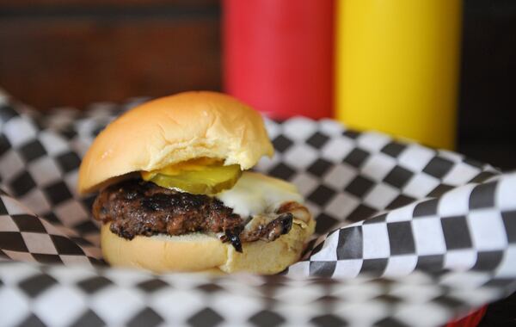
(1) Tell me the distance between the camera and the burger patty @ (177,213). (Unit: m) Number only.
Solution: 0.396
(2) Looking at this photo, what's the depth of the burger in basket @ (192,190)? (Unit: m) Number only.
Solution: 0.399
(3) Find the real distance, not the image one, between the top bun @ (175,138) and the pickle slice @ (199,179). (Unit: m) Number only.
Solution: 0.019
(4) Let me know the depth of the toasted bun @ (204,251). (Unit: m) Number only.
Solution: 0.392
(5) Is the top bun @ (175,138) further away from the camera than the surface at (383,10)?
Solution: No.
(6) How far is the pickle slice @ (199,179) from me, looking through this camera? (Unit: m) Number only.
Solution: 0.402
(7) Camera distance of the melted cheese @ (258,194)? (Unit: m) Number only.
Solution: 0.416
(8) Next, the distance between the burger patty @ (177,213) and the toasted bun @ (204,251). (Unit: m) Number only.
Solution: 0.019
